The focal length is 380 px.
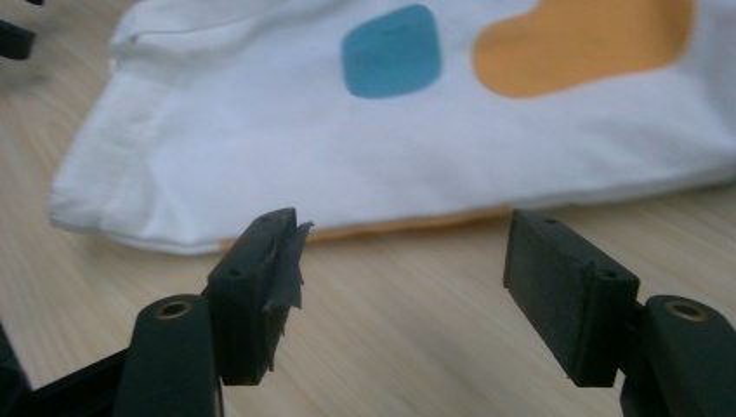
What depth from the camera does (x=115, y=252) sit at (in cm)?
18.1

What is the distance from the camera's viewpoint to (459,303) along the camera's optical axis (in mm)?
153

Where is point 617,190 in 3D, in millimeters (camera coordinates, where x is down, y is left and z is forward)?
(-8, -111, 167)

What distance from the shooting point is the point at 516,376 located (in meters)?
0.136

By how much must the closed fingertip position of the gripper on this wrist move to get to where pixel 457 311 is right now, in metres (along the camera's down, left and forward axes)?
(0.035, -0.027, 0.039)

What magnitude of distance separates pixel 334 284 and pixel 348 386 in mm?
42

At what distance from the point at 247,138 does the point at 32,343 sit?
13.3cm

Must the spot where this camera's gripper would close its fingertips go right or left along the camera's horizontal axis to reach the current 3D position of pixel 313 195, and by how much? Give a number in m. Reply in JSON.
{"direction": "left", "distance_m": 0.035}

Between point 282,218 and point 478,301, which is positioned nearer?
point 282,218

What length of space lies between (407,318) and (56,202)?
18.8 cm

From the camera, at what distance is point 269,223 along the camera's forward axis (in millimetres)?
89

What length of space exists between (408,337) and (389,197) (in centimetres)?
6.6

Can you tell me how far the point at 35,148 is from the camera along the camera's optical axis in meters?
0.228

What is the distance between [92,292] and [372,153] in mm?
144

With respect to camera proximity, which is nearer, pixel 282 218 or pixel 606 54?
pixel 282 218

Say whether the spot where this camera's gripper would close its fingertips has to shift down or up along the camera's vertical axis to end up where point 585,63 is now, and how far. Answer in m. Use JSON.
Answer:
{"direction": "up", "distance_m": 0.085}

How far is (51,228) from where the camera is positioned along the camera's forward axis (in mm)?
193

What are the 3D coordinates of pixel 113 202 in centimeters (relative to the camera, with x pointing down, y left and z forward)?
(-0.3, 13.2, 19.5)

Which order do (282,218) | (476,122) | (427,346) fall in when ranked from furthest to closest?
(476,122), (427,346), (282,218)

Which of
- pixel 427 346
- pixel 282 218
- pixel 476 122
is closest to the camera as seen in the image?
pixel 282 218

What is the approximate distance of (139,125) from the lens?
0.750 ft

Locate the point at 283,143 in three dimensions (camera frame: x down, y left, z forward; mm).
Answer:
(-36, 46, 209)

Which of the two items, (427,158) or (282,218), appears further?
(427,158)

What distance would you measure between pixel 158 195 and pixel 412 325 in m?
0.144

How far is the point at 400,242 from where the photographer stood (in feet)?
0.563

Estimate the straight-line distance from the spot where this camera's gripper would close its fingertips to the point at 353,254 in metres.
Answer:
0.061

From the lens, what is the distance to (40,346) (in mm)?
154
